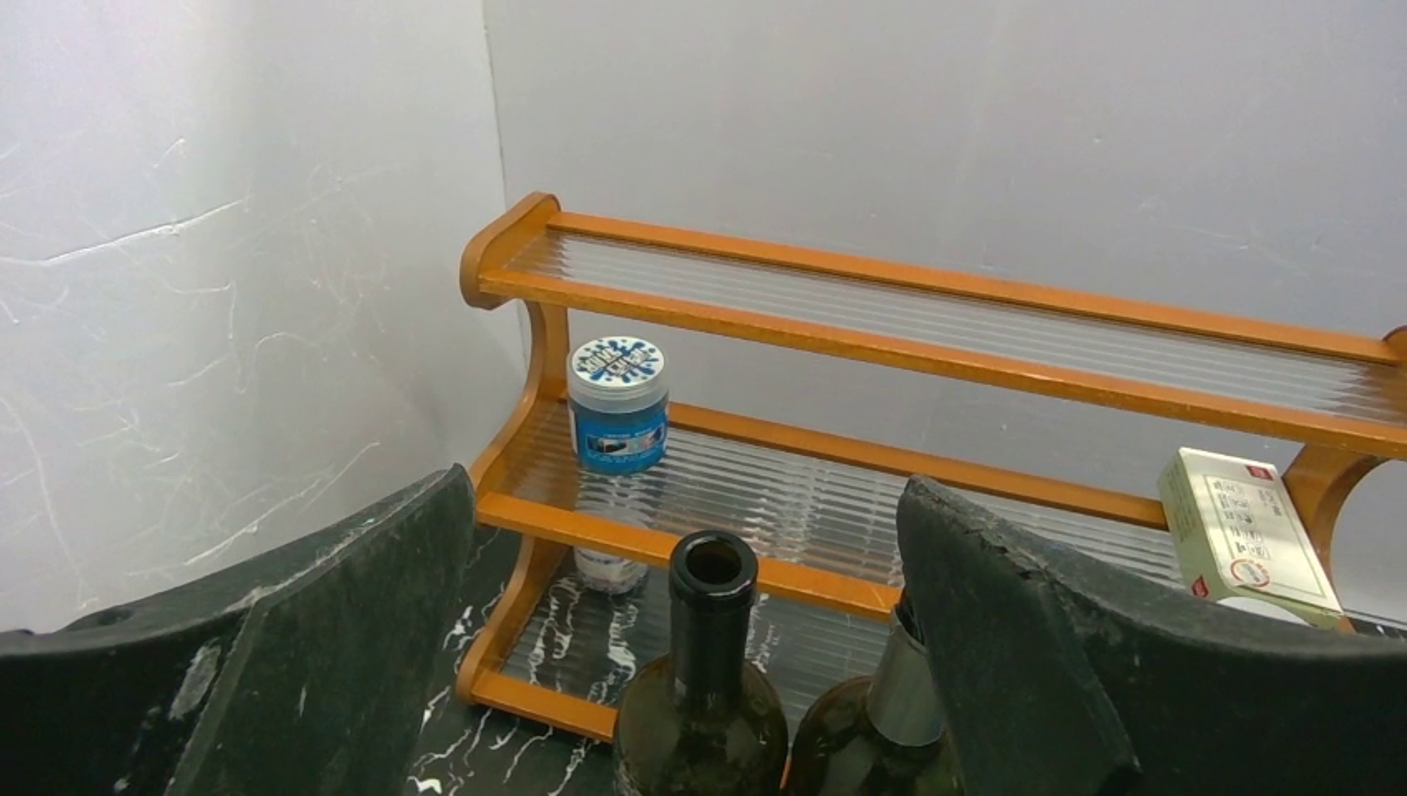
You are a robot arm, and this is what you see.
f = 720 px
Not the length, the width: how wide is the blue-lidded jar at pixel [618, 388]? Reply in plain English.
Something like 0.060 m.
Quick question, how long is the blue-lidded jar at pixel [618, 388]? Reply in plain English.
About 0.087 m, I think.
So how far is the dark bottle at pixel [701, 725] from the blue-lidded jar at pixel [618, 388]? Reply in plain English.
It comes to 0.213 m.
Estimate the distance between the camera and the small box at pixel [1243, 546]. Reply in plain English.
The small box at pixel [1243, 546] sits about 0.386 m away.
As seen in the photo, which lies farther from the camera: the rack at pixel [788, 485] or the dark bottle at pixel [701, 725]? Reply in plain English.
the rack
